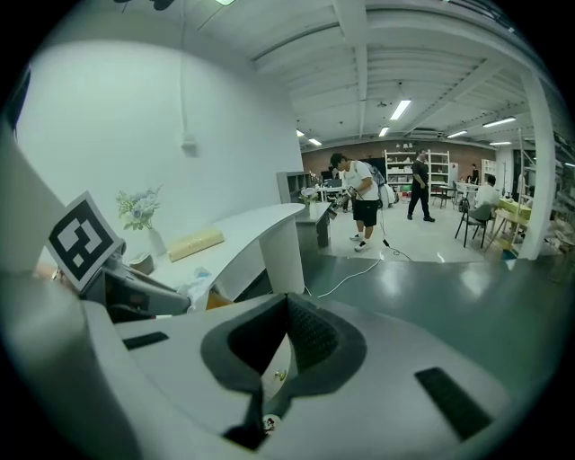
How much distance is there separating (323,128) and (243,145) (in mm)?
4059

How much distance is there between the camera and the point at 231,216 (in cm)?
101.9

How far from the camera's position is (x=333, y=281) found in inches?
46.29

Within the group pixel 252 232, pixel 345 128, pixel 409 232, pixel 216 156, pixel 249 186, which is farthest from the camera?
pixel 345 128

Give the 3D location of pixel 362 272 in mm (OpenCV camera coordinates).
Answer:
(743, 435, 1193)

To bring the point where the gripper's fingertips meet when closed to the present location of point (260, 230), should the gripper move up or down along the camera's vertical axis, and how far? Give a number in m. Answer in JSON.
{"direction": "up", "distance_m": 0.044}

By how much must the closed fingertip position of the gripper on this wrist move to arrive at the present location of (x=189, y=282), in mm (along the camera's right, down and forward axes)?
(-135, 26, 59)

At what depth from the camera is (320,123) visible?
3442 mm

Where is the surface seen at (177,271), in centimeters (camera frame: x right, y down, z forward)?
(-33.8, 13.5, 34.4)

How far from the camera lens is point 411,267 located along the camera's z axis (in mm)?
1054

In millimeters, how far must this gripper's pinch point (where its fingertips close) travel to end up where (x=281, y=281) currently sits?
947

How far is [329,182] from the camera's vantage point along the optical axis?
3.861 m

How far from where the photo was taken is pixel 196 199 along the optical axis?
0.764m

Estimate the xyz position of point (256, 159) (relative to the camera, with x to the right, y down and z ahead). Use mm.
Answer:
(-296, -679, 1238)

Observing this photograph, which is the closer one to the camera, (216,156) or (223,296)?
(223,296)

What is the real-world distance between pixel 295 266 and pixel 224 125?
1.243 metres

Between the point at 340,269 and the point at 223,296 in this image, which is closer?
the point at 223,296

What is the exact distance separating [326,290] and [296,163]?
6.013 feet

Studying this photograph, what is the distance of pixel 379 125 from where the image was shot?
11.129ft

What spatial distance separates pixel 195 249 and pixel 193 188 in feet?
1.675

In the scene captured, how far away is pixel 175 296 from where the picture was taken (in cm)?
13.8

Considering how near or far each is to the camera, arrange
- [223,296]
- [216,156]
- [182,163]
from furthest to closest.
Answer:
[216,156] > [182,163] > [223,296]

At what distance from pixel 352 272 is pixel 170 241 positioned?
4.882 ft

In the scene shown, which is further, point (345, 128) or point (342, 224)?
point (345, 128)

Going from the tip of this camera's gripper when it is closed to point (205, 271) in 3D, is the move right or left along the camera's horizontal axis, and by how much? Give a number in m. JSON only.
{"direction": "left", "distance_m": 0.117}

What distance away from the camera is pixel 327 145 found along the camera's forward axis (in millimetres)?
4741

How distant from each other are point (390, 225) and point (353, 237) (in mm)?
1057
